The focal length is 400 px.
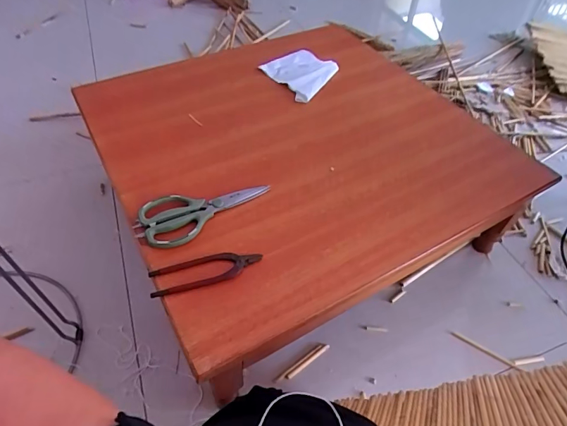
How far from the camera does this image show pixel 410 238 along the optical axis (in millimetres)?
617

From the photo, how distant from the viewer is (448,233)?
618 mm

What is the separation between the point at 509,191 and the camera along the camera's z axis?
687 mm

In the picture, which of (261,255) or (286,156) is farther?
(286,156)

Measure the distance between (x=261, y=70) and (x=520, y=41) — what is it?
46.88 inches

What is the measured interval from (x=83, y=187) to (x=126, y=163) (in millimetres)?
410

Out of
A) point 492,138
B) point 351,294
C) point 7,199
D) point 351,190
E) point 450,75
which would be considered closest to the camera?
point 351,294

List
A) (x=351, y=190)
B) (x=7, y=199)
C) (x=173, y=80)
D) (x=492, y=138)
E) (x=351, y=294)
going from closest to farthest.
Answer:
(x=351, y=294) → (x=351, y=190) → (x=492, y=138) → (x=173, y=80) → (x=7, y=199)

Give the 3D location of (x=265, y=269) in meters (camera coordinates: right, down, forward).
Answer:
(-0.026, 0.082, 0.575)

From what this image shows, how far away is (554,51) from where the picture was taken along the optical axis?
4.478 feet

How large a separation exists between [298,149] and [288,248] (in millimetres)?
229

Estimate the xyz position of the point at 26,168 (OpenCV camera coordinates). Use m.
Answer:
(-0.705, -0.123, 1.091)

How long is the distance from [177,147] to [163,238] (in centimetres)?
22.0

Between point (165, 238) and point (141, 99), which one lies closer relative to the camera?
point (165, 238)

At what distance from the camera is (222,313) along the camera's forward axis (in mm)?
528

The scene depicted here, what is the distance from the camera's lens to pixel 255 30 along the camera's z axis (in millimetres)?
1740

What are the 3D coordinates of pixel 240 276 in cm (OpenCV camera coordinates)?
(-6.1, 9.0, 56.4)

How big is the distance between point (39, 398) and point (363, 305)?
2.044 ft

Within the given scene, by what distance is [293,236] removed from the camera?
0.615 metres

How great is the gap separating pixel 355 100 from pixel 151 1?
1.312m

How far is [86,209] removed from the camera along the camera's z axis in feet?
3.299

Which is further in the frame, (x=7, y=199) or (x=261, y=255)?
(x=7, y=199)

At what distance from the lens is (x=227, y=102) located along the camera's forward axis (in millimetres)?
878
